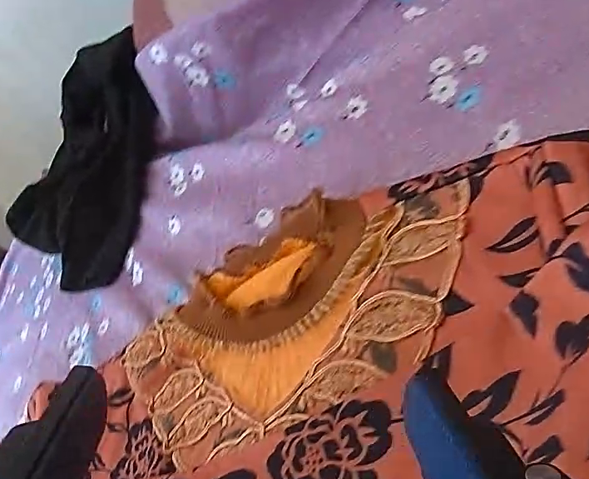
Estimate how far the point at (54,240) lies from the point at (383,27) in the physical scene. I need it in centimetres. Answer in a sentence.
distance from the point at (383,27) to the point at (54,240) is roughly 46.1 centimetres
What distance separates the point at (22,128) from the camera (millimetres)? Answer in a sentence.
From where the picture was taken, the point at (22,128) is about 1007 millimetres away.
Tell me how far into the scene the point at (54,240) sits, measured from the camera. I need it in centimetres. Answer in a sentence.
The camera is separated from the point at (54,240) by 59.7 centimetres.
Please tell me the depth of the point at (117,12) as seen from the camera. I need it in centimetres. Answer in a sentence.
The distance from the camera to the point at (117,12) is 78.6 centimetres.
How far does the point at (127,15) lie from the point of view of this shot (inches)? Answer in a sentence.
The distance from the camera to the point at (127,15) is 31.1 inches.
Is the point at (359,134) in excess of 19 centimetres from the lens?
yes
